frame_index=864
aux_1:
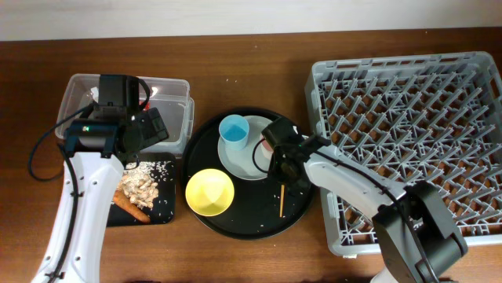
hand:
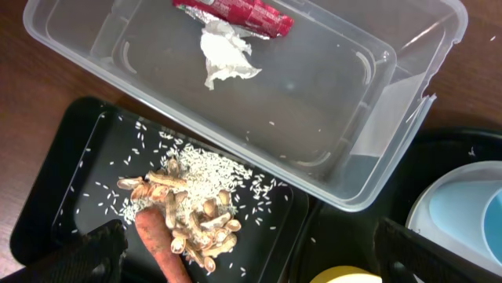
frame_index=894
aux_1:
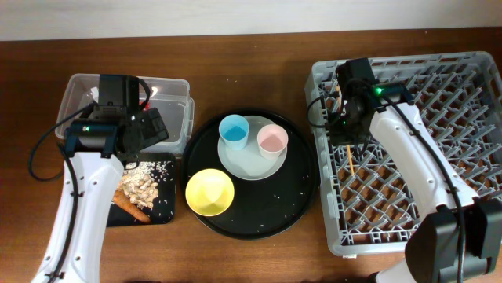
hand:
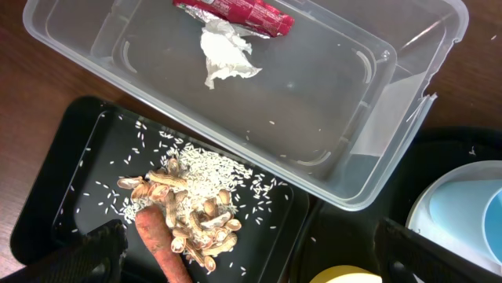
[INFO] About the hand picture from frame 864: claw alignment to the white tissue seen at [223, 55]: Left 2.8 cm; up 3.7 cm.
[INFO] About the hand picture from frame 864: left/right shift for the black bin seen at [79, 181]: Left 20.4 cm.
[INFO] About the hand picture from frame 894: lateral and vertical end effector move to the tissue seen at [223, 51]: Left 2.8 cm; up 4.1 cm.
